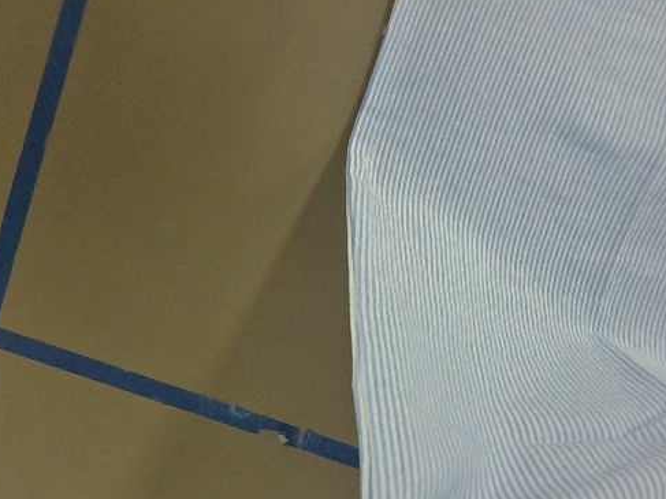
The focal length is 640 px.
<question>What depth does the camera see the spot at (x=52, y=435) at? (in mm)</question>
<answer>295 mm</answer>
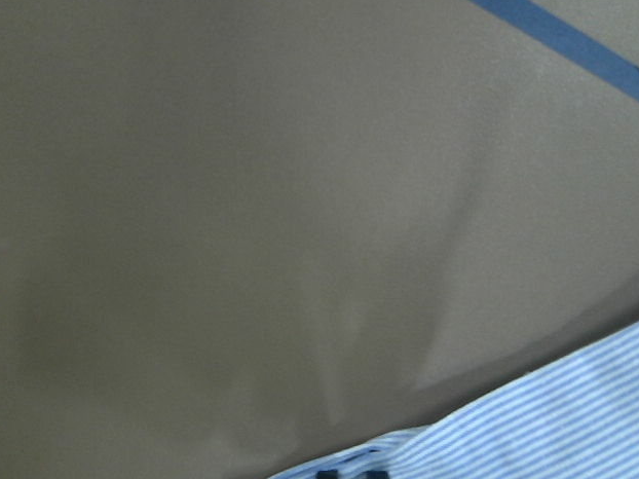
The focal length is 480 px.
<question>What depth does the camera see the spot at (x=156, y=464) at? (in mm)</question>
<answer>153 mm</answer>
